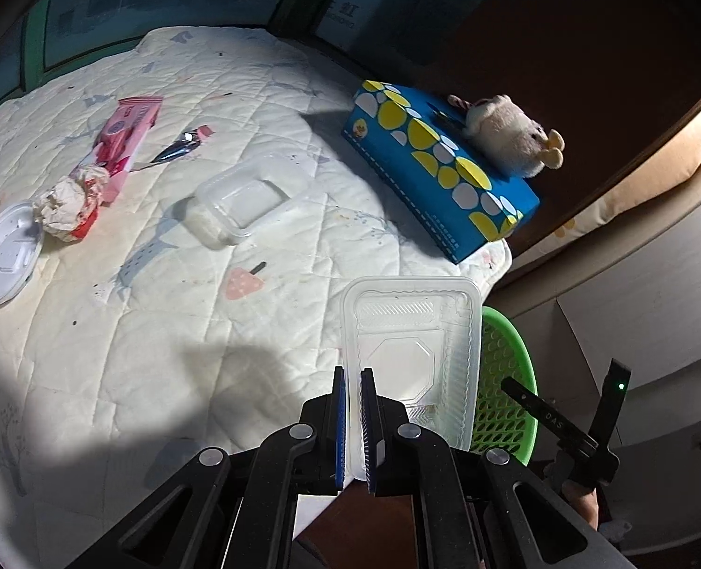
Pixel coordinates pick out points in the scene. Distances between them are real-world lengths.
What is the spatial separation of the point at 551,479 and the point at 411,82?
70.4cm

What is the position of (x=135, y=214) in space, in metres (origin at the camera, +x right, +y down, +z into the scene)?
(-0.169, -0.059, 0.176)

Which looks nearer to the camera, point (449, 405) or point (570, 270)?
point (449, 405)

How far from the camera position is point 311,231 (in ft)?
0.784

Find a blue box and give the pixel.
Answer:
(439, 168)

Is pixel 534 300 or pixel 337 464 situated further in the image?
pixel 534 300

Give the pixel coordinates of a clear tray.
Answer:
[411, 355]

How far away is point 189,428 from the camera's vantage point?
0.438 feet

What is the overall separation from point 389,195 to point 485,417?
0.418m

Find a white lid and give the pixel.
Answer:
(4, 253)

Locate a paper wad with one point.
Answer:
(69, 208)

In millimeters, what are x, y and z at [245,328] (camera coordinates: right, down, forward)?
(-69, 28, 178)

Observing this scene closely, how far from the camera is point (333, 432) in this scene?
0.260 feet

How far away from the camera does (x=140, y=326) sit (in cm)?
14.7

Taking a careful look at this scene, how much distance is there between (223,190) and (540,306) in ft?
2.380

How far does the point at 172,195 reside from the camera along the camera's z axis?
0.649 ft

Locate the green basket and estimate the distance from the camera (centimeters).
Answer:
[499,419], 42.0 centimeters

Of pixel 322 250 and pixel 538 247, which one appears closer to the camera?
pixel 322 250

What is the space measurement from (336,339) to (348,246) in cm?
8.5

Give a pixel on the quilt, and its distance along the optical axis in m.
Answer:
(172, 285), 0.168 m

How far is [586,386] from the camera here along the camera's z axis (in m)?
0.586

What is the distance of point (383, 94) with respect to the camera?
260 millimetres

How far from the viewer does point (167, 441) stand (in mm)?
123
